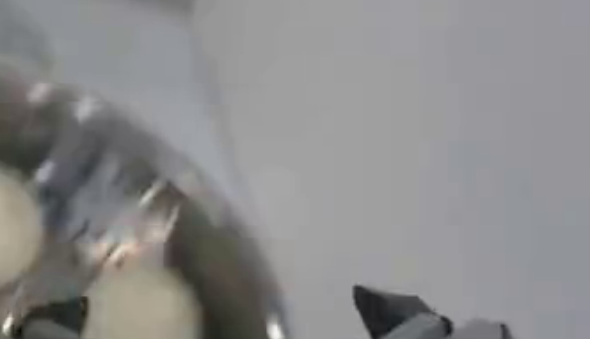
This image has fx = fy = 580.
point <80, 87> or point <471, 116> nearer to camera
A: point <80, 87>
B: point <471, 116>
B
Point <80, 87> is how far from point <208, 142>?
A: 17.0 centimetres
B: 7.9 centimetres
A
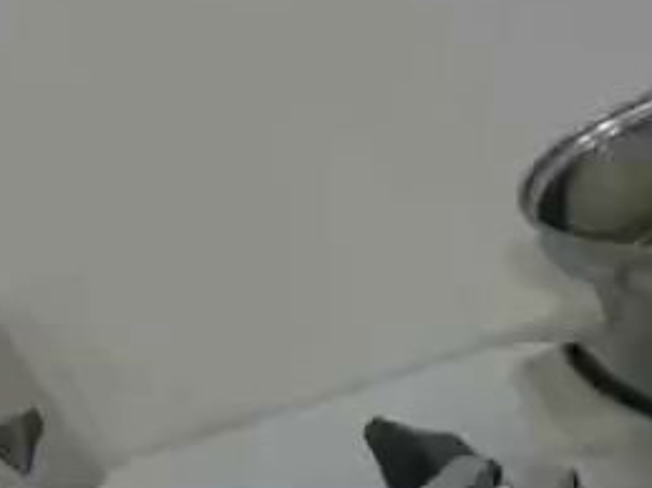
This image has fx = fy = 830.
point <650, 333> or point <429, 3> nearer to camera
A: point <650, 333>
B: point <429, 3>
A
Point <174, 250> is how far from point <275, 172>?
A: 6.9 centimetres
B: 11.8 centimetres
B
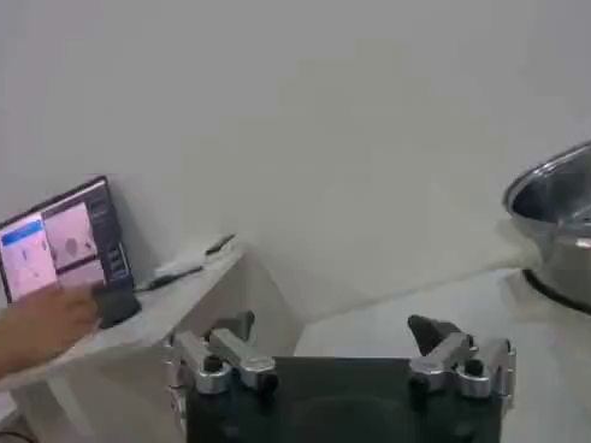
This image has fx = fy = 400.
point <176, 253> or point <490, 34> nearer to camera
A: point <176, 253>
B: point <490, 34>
B
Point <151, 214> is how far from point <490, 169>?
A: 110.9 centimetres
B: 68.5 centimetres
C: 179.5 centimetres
B
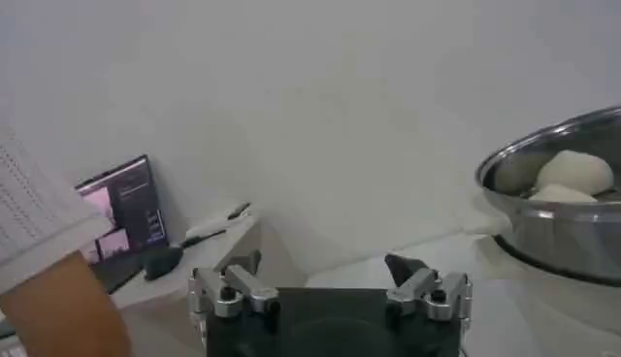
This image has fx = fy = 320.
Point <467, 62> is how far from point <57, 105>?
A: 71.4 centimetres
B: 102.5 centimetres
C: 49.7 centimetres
B
